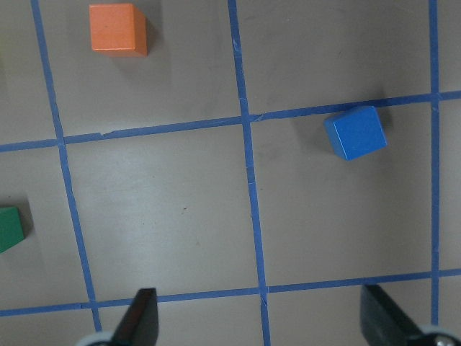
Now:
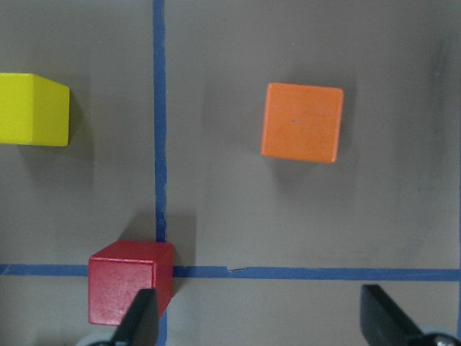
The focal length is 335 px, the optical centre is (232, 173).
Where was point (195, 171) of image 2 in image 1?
[70, 72]
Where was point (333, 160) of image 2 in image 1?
[134, 48]
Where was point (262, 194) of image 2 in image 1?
[114, 82]
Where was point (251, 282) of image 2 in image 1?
[117, 140]
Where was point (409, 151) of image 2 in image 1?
[200, 43]
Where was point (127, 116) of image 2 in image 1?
[20, 41]
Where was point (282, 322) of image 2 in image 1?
[140, 163]
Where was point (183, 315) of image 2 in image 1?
[79, 166]
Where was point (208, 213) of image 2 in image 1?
[83, 98]
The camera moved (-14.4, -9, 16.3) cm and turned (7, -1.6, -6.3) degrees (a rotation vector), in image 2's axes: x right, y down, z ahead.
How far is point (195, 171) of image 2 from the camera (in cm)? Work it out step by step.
Same point in image 1: (70, 72)
Lens distortion: small
With the camera's turn undone = (70, 72) rotated by (-7, 1.6, 6.3) degrees = (95, 100)
Shift in x = 95 - 195 = -100 px
Pixels from centre = 95 - 232 = -137 px
Depth = (focal length * move right - pixels from centre * move ahead) / shift = (335 * (-14.4) - (-137) * 16.3) / (-100) = (-4824 - (-2233.1)) / (-100) = -2590.9 / (-100) = 25.9 cm
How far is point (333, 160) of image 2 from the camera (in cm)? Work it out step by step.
Same point in image 1: (134, 48)
Lens distortion: small
With the camera's turn undone = (134, 48) rotated by (-7, 1.6, 6.3) degrees = (159, 85)
Shift in x = 159 - 333 = -174 px
Pixels from centre = 159 - 232 = -73 px
Depth = (focal length * move right - pixels from centre * move ahead) / shift = (335 * (-14.4) - (-73) * 16.3) / (-174) = (-4824 - (-1189.9)) / (-174) = -3634.1 / (-174) = 20.9 cm
